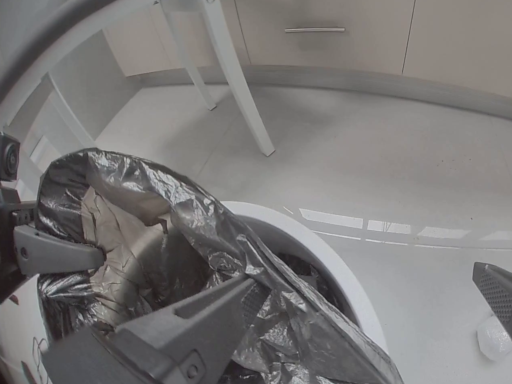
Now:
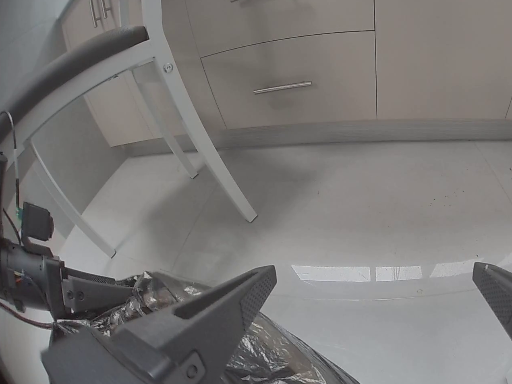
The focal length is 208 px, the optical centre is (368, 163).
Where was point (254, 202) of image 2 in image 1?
[272, 137]
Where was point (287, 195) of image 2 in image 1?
[305, 135]
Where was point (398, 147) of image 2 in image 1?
[416, 106]
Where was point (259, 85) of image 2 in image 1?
[290, 24]
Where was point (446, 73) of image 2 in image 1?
[478, 44]
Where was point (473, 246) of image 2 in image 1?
[467, 213]
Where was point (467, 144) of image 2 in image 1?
[481, 116]
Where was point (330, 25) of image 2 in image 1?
out of view
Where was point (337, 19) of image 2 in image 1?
out of view
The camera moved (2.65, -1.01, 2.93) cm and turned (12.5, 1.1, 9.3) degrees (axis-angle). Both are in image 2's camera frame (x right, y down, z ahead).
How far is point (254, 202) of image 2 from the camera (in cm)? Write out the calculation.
In image 1: (272, 137)
Lens distortion: too large to triangulate
Depth ~ 48.3 cm
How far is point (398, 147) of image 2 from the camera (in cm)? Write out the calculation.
In image 1: (416, 106)
Lens distortion: small
Without the rotation = (416, 106) rotated by (-12.5, -1.1, -9.3) degrees = (404, 146)
Parallax in x = 404 - 398 = 6 px, too small to triangulate
Depth ~ 63.8 cm
